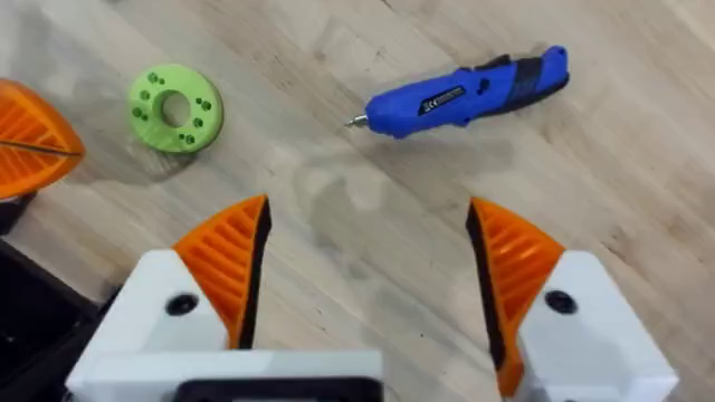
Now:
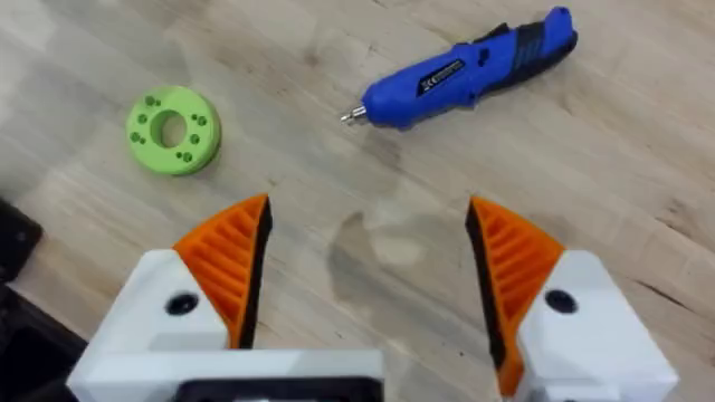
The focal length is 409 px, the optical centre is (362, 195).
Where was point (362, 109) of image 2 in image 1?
[364, 117]
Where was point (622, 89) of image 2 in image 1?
[597, 127]
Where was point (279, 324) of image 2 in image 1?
[266, 298]
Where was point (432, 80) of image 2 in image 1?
[434, 103]
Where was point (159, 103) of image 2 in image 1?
[163, 81]
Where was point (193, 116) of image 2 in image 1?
[198, 100]
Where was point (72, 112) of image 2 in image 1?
[68, 74]
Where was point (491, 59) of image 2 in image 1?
[489, 90]
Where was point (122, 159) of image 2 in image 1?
[121, 129]
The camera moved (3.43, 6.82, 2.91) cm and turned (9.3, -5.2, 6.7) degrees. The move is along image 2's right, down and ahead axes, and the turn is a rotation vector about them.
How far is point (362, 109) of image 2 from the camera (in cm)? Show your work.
Match in image 1: (364, 117)
Lens distortion: small
Without the rotation = (364, 117) rotated by (-9.3, 5.2, -6.7) degrees = (396, 182)
Shift in y = 182 - 109 = 73 px
Pixels from centre = 182 - 195 = -13 px
Depth = (focal length · move down - pixels from centre · move ahead) / shift = (409 · 6.82 - (-13) · 2.91) / 73 = (2789.38 - (-37.83)) / 73 = 2827.21 / 73 = 38.7 cm
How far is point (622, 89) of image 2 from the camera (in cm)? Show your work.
Match in image 1: (597, 127)
Lens distortion: small
Without the rotation = (597, 127) rotated by (-9.3, 5.2, -6.7) degrees = (638, 162)
Shift in y = 162 - 89 = 73 px
Pixels from centre = 162 - 195 = -33 px
Depth = (focal length · move down - pixels from centre · move ahead) / shift = (409 · 6.82 - (-33) · 2.91) / 73 = (2789.38 - (-96.03)) / 73 = 2885.41 / 73 = 39.5 cm
